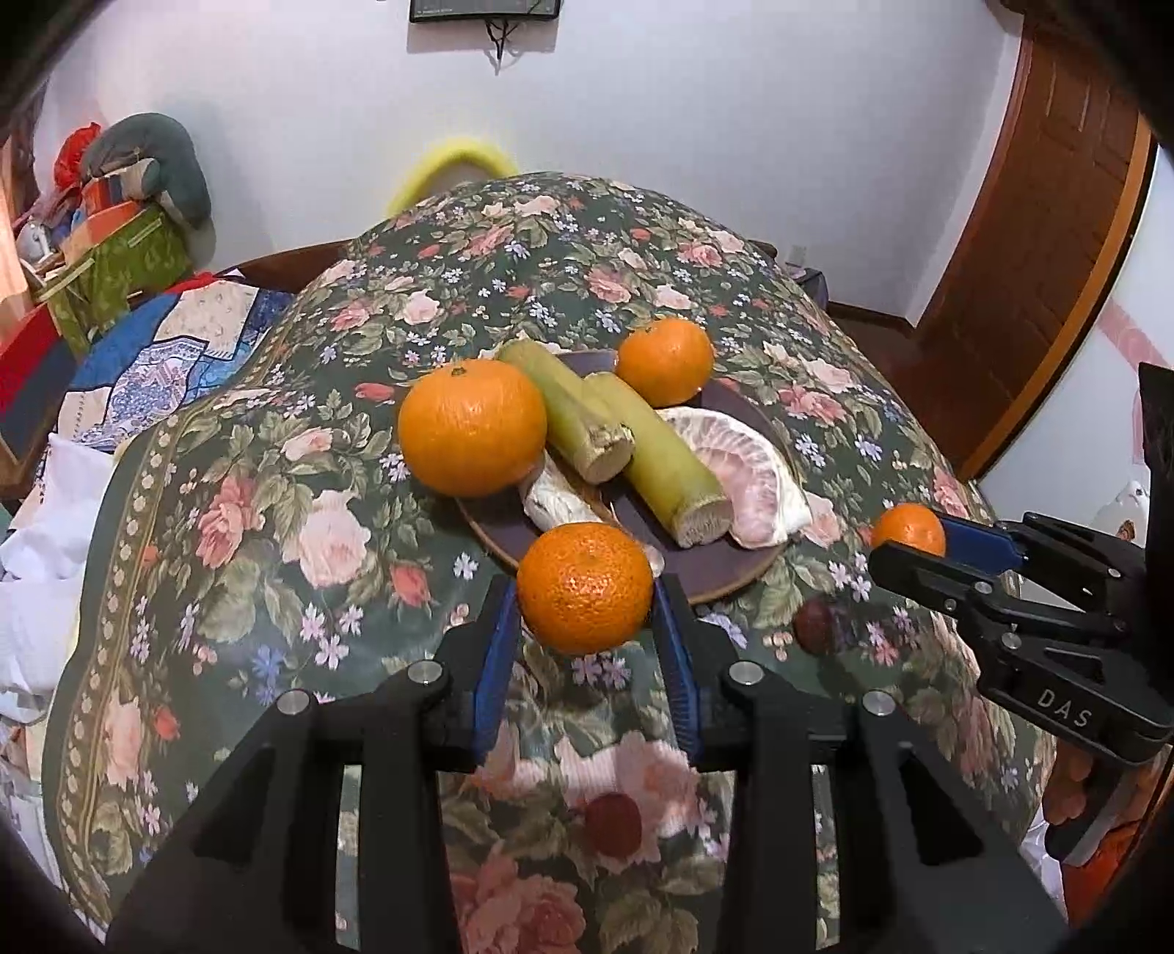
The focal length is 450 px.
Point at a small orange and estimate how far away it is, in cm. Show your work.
Location: (666, 359)
Edge pixels: (635, 331), (700, 388)
Span in pixels = √((700 - 635)² + (388 - 331)²) = 86 px
Real span ≈ 5.3 cm
Distance from the camera = focal length × real span / span in pixels = 450 × 5.3 / 86 = 27.7 cm
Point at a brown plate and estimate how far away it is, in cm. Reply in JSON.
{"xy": [719, 568], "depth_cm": 20.1}
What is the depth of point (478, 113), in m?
0.96
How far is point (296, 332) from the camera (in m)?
0.38
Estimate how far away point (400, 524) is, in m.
0.20
